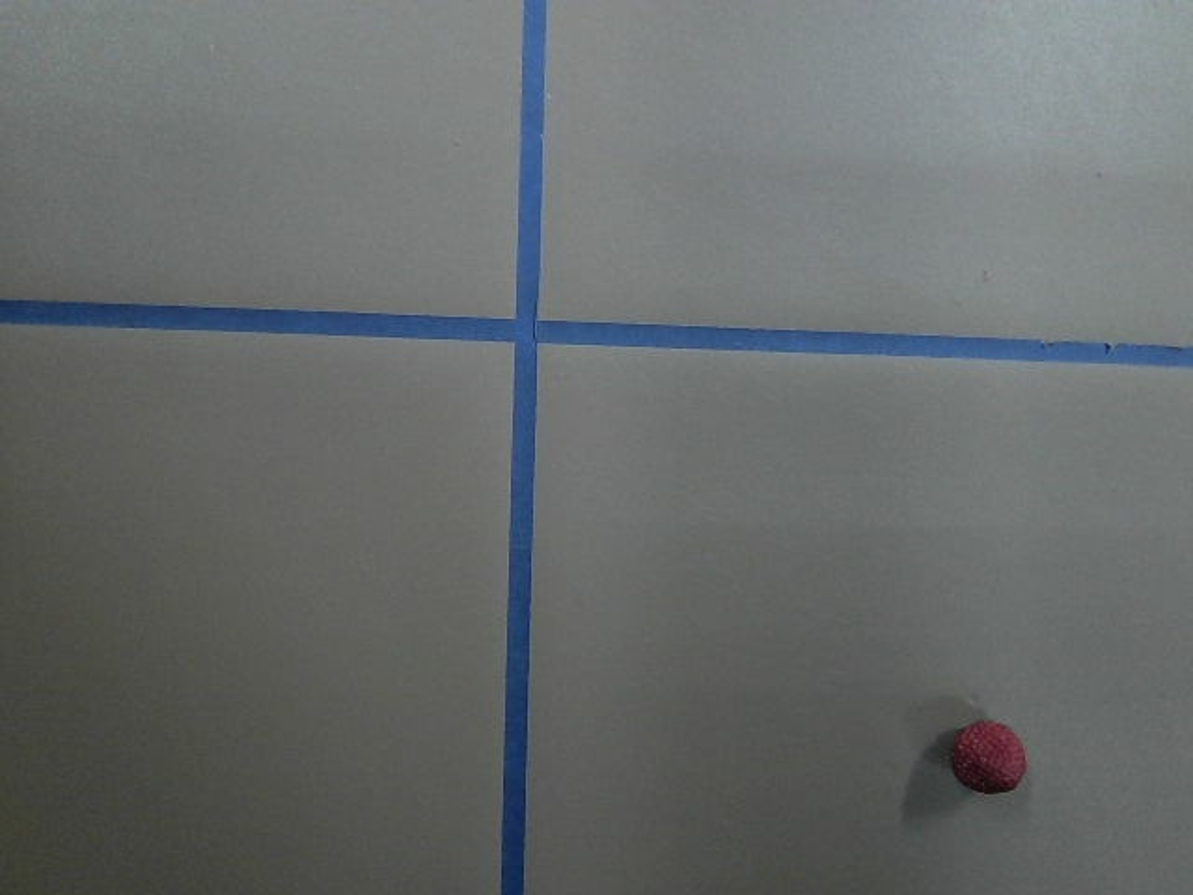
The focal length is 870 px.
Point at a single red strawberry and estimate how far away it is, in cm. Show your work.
Position in the image: (988, 759)
Endpoints: (989, 720), (989, 793)
Size in the image = 793 − 720 = 73 px
True size ≈ 3.0 cm
Distance = focal length × true size / size in the image = 870 × 3.0 / 73 = 35.8 cm
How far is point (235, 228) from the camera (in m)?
0.362
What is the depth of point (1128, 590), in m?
0.397
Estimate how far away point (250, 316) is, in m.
0.362
